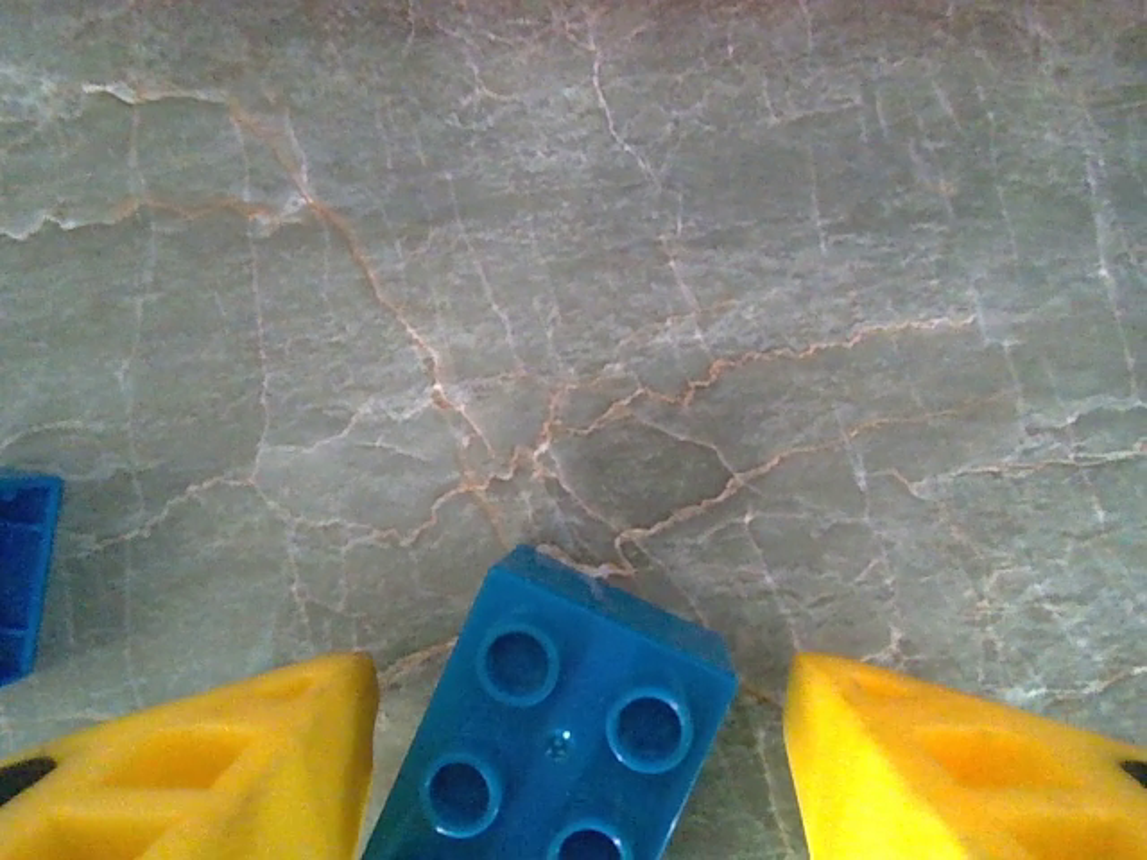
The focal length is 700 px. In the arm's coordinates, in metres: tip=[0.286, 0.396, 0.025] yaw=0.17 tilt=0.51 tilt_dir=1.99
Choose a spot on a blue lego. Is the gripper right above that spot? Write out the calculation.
Blue lego: pixel (558, 719)
Spot straight below the gripper: (583, 687)
Gap right in the picture: about -0.001 m
Gap up in the picture: about 0.000 m
Picture right, in the arm's axes = (cos(yaw), sin(yaw)) = (cos(0.17), sin(0.17)) = (0.986, 0.169)
Picture up, in the arm's axes = (-sin(yaw), cos(yaw)) = (-0.169, 0.986)
Move = gap right * picture right + gap up * picture up = -0.001 * (0.986, 0.169) + 0.000 * (-0.169, 0.986) = (-0.001, 0.000) m
New position = tip + move = (0.286, 0.396) + (-0.001, 0.000) = (0.285, 0.396) m
Length of the move = sqrt((-0.001)^2 + 0.000^2) = 0.001 m
Lined up (within 0.02 m)? 0.001 < 0.02, so yes
